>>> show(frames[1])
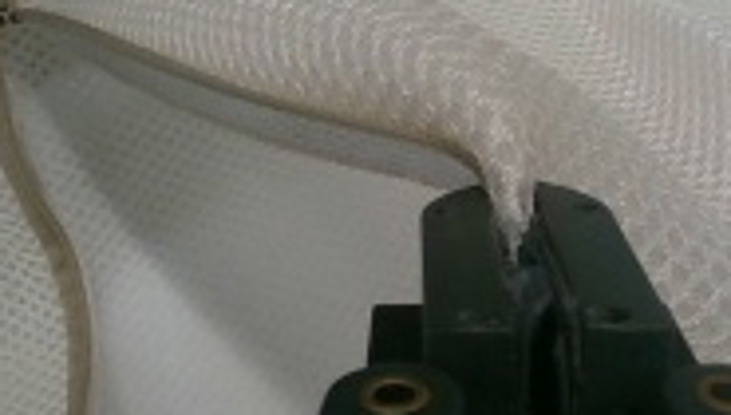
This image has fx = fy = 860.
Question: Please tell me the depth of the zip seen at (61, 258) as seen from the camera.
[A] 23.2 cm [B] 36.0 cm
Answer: [A]

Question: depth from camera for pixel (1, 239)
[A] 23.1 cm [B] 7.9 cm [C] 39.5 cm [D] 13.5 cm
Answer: [A]

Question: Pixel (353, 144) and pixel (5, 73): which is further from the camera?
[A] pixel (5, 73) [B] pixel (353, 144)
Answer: [A]

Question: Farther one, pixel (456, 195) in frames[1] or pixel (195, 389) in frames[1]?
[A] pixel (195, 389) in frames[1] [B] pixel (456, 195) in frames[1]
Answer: [A]

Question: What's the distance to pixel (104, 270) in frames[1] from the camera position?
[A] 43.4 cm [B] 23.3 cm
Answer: [B]

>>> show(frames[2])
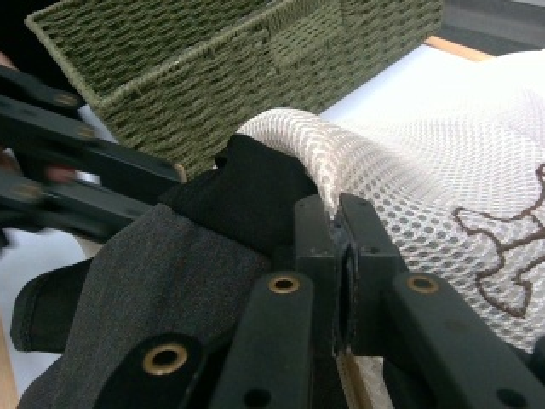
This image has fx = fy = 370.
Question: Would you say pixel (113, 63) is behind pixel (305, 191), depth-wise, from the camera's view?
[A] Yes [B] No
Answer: [A]

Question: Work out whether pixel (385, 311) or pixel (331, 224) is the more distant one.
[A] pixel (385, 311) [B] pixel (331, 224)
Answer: [B]

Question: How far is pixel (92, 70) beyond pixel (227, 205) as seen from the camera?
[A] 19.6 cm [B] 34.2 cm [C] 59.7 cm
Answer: [B]

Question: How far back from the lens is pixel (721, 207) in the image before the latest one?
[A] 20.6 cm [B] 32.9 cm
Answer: [A]

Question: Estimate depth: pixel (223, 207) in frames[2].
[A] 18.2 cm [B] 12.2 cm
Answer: [B]

